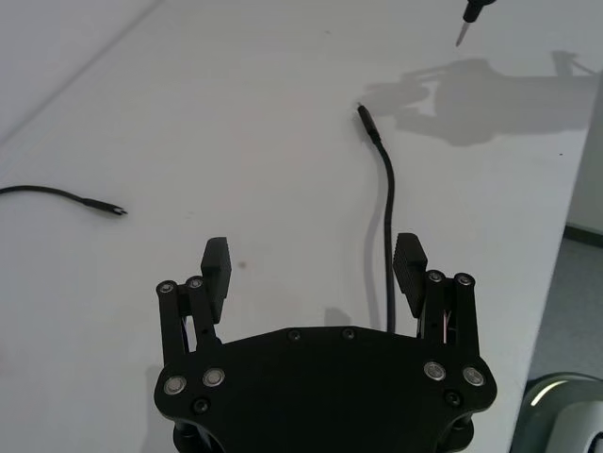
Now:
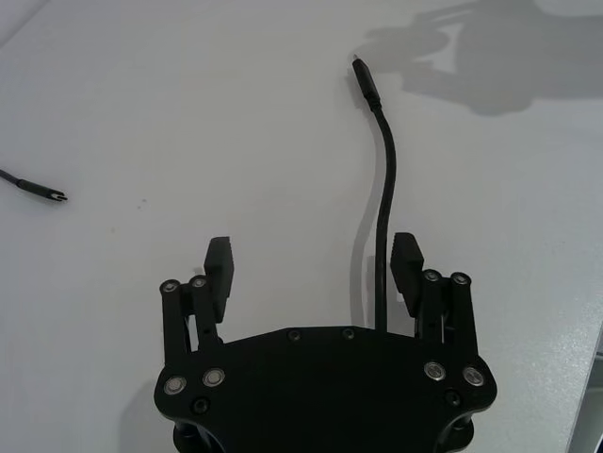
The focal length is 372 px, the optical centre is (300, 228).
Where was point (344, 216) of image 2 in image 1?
[356, 224]
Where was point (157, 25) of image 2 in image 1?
[190, 78]
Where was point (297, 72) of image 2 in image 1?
[310, 115]
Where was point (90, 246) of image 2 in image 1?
[149, 250]
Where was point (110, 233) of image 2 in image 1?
[165, 239]
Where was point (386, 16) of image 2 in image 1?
[379, 73]
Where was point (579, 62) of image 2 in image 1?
[532, 109]
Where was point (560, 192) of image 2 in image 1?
[524, 204]
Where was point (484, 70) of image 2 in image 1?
[460, 114]
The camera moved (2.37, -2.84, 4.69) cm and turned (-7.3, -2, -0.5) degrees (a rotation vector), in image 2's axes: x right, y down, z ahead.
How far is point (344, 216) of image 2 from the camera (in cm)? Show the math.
Match in image 1: (356, 224)
Lens distortion: small
Without the rotation = (356, 224) rotated by (7.3, 2, 0.5) degrees = (370, 177)
Disparity in y = 177 − 216 = -39 px
Pixels from centre = 177 − 228 = -51 px
Depth = (focal length × move down − pixels from centre × move ahead) / disparity = (372 × (-2.84) − (-51) × 4.69) / (-39) = (-1056.48 − (-239.19)) / (-39) = -817.29 / (-39) = 21.0 cm
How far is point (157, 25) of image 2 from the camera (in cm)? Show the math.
Match in image 1: (190, 78)
Lens distortion: small
Without the rotation = (190, 78) rotated by (7.3, 2, 0.5) degrees = (199, 20)
Disparity in x = 199 − 157 = 42 px
Pixels from centre = 199 − 300 = -101 px
Depth = (focal length × move right − pixels from centre × move ahead) / disparity = (372 × 2.37 − (-101) × 4.69) / 42 = (881.64 − (-473.69)) / 42 = 1355.33 / 42 = 32.3 cm
